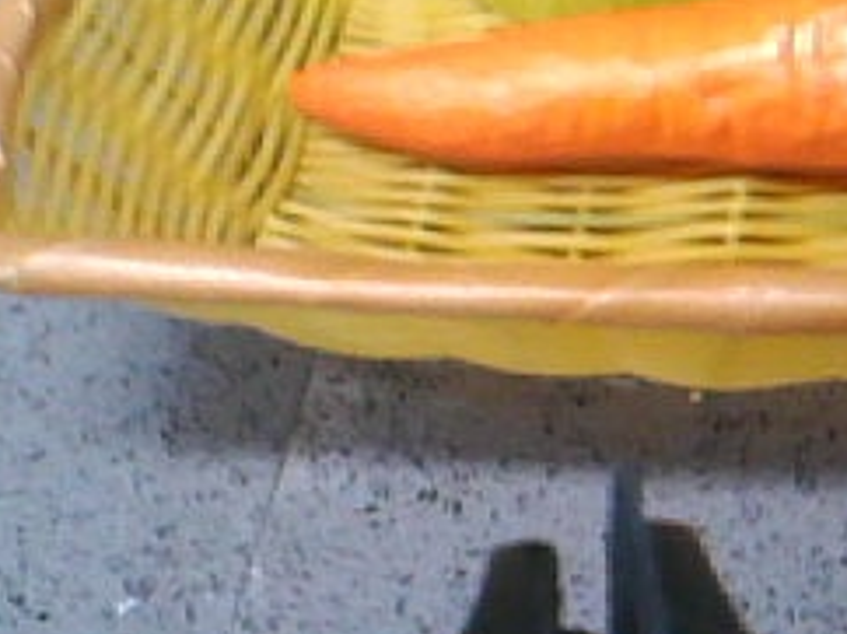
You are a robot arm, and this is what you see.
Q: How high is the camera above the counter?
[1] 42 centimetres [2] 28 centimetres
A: [2] 28 centimetres
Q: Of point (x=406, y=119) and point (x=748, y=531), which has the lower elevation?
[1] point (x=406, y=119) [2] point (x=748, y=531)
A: [2] point (x=748, y=531)
